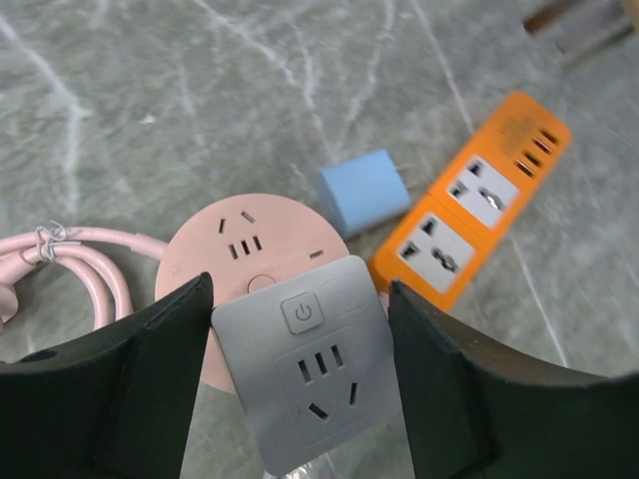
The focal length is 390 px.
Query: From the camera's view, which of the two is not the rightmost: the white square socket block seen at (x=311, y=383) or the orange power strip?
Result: The white square socket block.
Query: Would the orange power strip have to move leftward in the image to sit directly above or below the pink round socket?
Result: Yes.
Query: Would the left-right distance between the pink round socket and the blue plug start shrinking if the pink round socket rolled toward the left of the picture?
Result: No.
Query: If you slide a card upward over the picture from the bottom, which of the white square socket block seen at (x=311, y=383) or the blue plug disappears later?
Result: The blue plug.
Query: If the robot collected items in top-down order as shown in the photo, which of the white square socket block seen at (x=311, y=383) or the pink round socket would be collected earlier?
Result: The pink round socket.
